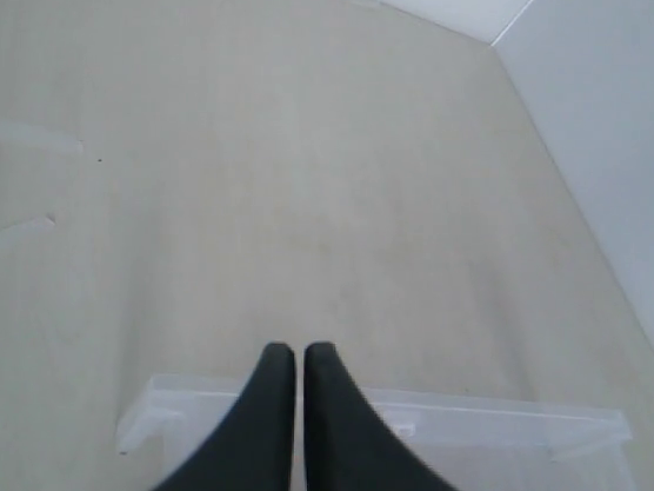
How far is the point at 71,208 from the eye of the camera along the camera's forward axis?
0.382m

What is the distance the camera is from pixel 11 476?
28.4 centimetres

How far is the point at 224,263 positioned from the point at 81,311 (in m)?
0.106

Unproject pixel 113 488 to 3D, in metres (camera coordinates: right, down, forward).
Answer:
(-0.111, 0.126, 0.305)

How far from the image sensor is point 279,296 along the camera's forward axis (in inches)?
16.87

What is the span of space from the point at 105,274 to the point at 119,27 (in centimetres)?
25.8

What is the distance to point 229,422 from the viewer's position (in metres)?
0.086

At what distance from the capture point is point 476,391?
47.5 centimetres

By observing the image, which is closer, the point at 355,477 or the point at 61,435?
the point at 355,477

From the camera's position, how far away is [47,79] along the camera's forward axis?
43.4 cm

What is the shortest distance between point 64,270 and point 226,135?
0.196 meters

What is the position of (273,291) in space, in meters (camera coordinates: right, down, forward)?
(-0.040, 0.034, 0.428)

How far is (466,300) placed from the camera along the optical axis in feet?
1.745

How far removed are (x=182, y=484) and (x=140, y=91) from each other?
45.8 centimetres

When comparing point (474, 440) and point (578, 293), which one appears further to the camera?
point (578, 293)

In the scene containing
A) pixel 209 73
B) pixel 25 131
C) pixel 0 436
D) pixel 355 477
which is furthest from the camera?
pixel 209 73

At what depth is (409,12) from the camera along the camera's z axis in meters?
0.833
